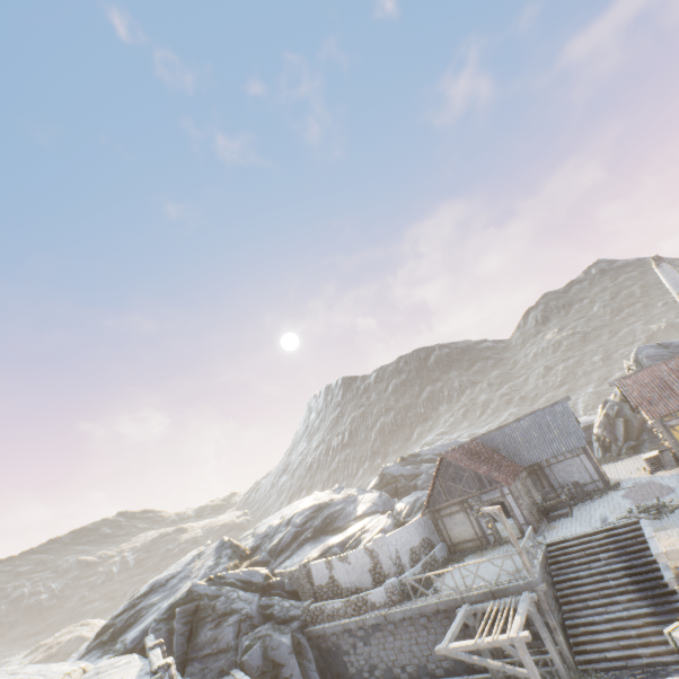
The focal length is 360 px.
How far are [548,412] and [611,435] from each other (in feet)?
31.8

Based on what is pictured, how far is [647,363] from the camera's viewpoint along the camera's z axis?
95.8ft

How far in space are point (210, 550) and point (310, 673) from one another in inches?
587

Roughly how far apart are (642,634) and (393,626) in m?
10.6

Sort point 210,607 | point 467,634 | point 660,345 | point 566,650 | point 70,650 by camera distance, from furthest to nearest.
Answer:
point 70,650, point 660,345, point 210,607, point 467,634, point 566,650

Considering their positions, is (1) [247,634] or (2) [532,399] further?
(2) [532,399]

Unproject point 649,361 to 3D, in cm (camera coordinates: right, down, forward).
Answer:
(2559, 193, 2917)

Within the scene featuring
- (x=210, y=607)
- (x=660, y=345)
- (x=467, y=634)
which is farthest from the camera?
(x=660, y=345)

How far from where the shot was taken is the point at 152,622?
23.2 metres

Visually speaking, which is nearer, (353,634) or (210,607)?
(353,634)

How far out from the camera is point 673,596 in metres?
13.3

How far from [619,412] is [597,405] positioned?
34326mm

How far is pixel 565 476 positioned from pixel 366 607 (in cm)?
1559

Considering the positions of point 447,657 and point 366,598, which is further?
point 366,598

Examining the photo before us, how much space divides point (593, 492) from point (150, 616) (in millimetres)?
31180

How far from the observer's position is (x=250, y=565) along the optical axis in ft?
95.4

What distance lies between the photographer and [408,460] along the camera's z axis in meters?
44.2

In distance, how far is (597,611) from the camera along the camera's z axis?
14433mm

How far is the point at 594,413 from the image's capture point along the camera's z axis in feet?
185

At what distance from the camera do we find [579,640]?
14074mm

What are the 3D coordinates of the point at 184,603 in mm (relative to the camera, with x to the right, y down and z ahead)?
(-9722, 16719, 22490)

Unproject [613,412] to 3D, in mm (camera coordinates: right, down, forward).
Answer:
(23939, 6483, 30842)

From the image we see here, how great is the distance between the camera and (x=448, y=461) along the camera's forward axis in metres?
23.0
